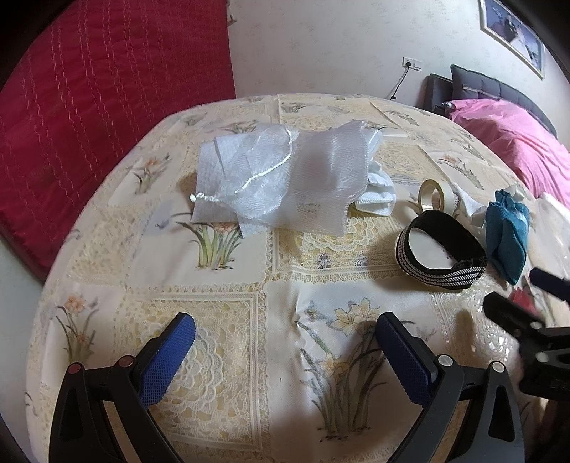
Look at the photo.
Which is at less depth: point (232,360) or the headband at pixel (440,256)? Answer: point (232,360)
From the viewpoint of this shot, is point (247,212) under 7 centimetres away? Yes or no? Answer: no
If I'm looking through this camera, how far away is point (293,314), in centimetres? No need to be exact. Answer: 12 centimetres
How far into the scene is point (236,281), counting from the camera, in centimetres? No need to be exact. Answer: 13 centimetres
Is point (245,328) nearer the camera than point (264,263) is? Yes or no? Answer: yes
What's the straight distance from the headband at pixel (440,256) over to point (264,263), in centimetres? No need to be exact. Answer: 13 centimetres
Compute the depth of point (335,372) in camera coordinates. Give it in centimetres. No need to be exact. Answer: 10 centimetres
Please estimate how far point (245,328) lies from point (236,281). Give it in centimetres. No need to be exact. Answer: 3 centimetres
